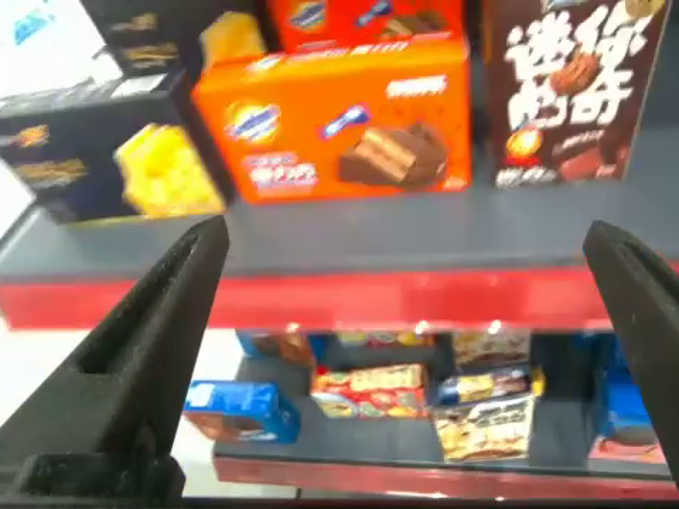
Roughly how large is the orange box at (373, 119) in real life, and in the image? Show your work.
True span ≈ 18.7 cm
Edges: (211, 131), (469, 112)
Span in the image = sqrt((469 - 211)^2 + (131 - 112)^2) = 259 px
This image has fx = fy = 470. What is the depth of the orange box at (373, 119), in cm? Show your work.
Distance = focal length * true span / span in the image = 470 * 18.7 / 259 = 33.9 cm
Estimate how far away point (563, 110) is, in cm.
29.3
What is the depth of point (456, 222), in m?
0.333
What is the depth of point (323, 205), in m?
0.378
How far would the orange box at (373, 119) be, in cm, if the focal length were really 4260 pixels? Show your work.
Distance = focal length * true span / span in the image = 4260 * 18.7 / 259 = 307.6 cm
